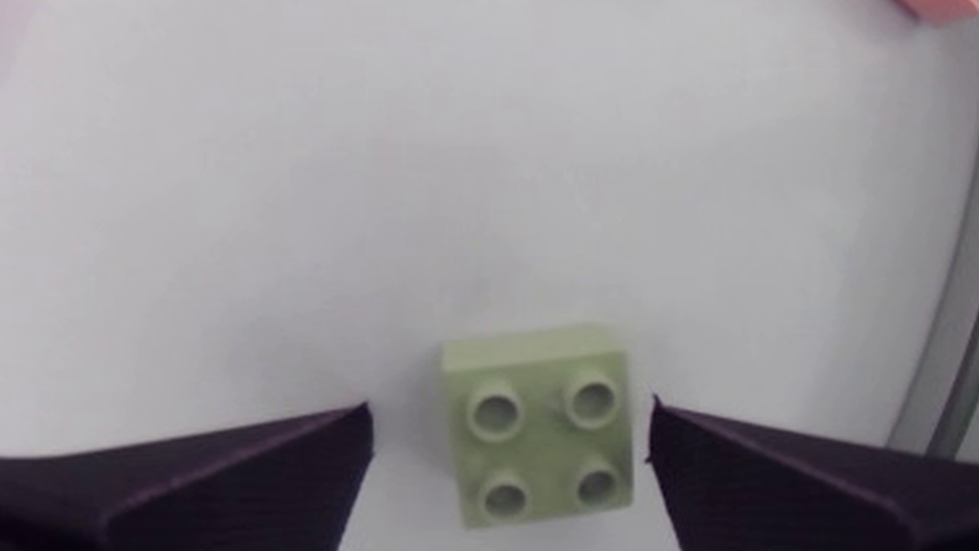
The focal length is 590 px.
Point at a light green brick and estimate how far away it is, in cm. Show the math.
Pixel: (539, 429)
Edges: (449, 436), (630, 415)
Apparent span = sqrt((630 - 449)**2 + (436 - 415)**2) = 182 px
True span ~ 3.0 cm
Depth = focal length * true span / apparent span = 590 * 3.0 / 182 = 9.7 cm
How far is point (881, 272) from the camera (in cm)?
12.3
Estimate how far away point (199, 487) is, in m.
0.053
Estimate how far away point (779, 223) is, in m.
0.119
